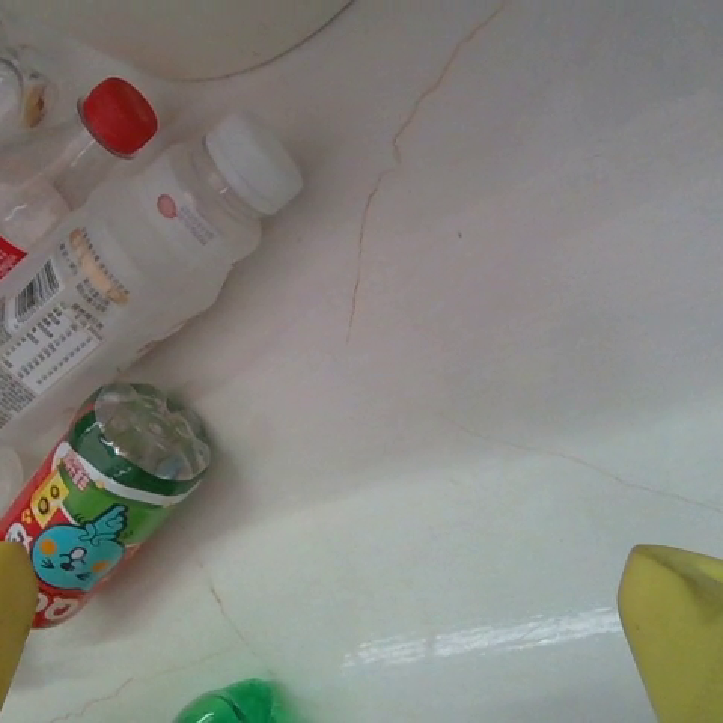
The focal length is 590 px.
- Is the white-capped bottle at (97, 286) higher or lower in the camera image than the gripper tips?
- In the camera image, the white-capped bottle at (97, 286) appears higher than the gripper tips.
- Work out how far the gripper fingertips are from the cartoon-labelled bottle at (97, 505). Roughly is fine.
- About 0.18 m straight-line.
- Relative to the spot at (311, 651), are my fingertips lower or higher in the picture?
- The fingertips are higher in the picture.
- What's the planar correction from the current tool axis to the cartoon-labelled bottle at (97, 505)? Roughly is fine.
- You'd move 0.09 m to the left and 0.09 m down.
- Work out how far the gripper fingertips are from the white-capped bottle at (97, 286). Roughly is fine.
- About 0.18 m straight-line.
